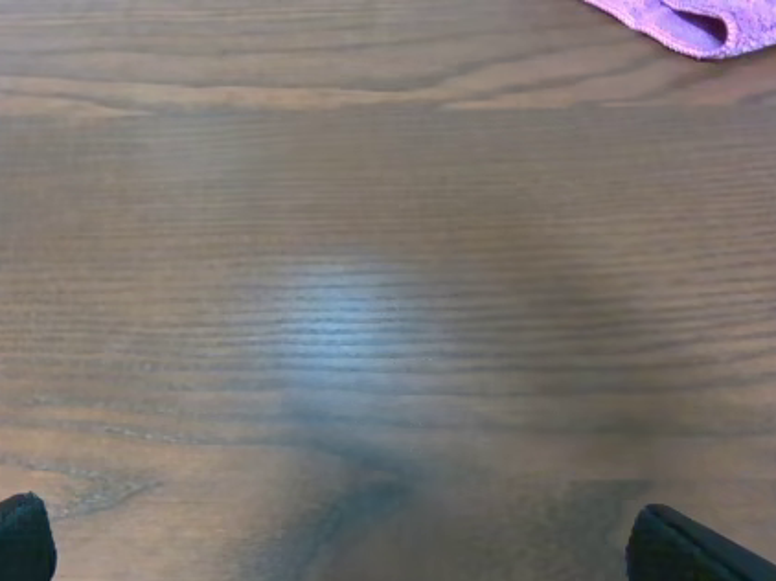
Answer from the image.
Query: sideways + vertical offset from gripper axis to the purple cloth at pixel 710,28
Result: Right by 0.190 m; up by 0.085 m.
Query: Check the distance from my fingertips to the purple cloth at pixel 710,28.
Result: 0.338 m.
